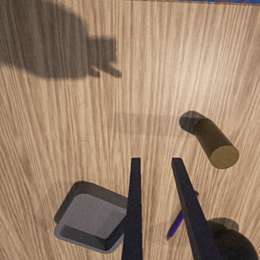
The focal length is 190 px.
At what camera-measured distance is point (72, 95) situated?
8.04 inches

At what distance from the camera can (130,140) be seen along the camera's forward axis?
22.9 cm

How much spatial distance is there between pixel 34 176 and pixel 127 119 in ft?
0.498

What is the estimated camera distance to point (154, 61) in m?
0.184

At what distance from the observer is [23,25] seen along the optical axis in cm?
17.3

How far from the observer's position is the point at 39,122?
0.221 meters

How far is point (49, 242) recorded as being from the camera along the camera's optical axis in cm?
32.6

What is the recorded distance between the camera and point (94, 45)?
0.179 meters

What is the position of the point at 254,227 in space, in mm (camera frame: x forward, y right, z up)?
(297, 199, -154)

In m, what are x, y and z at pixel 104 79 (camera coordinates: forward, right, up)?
(0.195, -0.026, 0.053)

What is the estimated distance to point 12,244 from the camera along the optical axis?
0.332 metres

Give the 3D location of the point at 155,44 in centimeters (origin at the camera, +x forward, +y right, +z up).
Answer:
(17.6, 2.5, 8.4)

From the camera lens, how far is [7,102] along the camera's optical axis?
0.211 metres
